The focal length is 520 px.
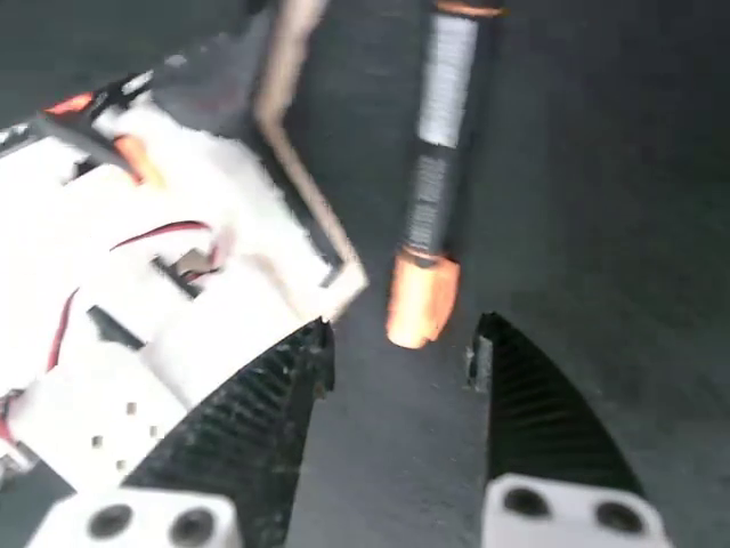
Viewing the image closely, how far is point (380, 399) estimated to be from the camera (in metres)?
0.228

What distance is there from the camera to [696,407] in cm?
14.9

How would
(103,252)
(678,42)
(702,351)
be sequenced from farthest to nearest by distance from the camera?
(103,252) → (702,351) → (678,42)

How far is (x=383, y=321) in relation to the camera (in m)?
0.195

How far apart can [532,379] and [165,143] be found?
0.138 meters

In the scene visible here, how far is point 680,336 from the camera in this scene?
0.138 metres

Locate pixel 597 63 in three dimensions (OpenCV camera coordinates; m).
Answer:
(0.050, -0.043, 0.110)

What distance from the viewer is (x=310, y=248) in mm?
189

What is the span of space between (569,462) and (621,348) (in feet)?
0.254

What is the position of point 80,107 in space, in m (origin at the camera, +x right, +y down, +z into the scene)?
(-0.087, -0.050, 0.162)

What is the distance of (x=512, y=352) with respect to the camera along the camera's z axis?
0.380 ft

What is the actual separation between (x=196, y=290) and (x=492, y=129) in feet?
0.386

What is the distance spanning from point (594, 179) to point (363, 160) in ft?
0.211

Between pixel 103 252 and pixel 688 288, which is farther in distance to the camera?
pixel 103 252

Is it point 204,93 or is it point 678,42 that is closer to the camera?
point 678,42

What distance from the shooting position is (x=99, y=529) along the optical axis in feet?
0.250

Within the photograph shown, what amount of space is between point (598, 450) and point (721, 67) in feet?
0.251

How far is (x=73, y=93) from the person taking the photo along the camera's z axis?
4.11 inches

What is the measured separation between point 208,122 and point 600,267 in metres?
0.129

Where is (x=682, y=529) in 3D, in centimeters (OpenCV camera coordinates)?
(11.4, 9.3, 18.2)

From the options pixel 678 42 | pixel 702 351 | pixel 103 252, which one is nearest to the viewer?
pixel 678 42

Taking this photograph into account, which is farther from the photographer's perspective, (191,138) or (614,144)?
(191,138)

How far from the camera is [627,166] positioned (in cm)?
11.9
